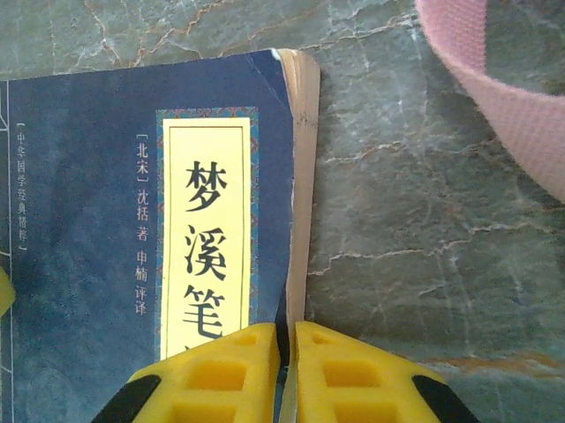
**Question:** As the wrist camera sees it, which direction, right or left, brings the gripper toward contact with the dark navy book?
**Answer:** left

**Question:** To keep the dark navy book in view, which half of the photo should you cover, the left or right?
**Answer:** right

